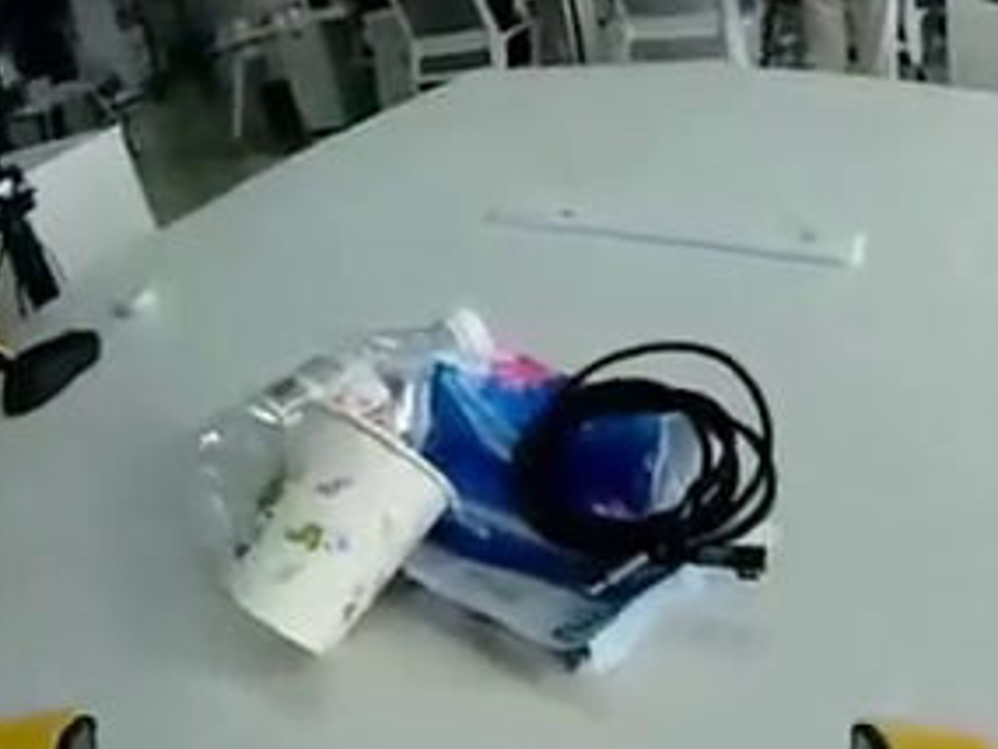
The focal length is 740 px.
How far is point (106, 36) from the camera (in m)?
4.354
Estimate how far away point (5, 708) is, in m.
0.281
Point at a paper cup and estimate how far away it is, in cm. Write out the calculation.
Position in the image: (362, 502)
Edge pixels: (256, 617), (391, 438)
Apparent span = √((391 - 256)² + (617 - 438)²) = 224 px
True span ≈ 8.1 cm
Depth = focal length · true span / apparent span = 740 · 8.1 / 224 = 26.8 cm
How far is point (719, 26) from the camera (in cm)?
228.8
